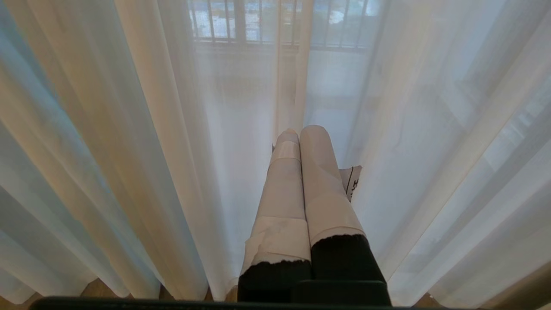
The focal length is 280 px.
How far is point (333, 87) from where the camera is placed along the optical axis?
0.46 m

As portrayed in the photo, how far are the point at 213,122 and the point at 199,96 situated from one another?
6.0 centimetres

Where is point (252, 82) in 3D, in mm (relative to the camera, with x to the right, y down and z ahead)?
(-39, -121, 454)

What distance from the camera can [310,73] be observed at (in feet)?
1.44

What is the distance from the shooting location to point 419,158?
1.716 ft

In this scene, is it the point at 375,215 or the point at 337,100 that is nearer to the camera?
the point at 337,100

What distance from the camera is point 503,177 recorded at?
0.52m

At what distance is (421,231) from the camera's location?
1.985 ft

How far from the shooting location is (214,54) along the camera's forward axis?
42.2 cm

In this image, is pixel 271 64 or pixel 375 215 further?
pixel 375 215

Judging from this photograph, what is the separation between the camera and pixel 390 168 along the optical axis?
55.9 centimetres

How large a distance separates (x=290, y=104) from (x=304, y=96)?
29mm

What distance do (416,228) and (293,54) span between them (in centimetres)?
46.3

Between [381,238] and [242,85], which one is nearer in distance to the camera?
[242,85]

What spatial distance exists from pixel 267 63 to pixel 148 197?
0.37 m

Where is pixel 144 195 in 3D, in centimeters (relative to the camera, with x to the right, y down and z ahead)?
(-27.0, 8.1, 56.7)

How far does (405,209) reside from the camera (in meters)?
0.60
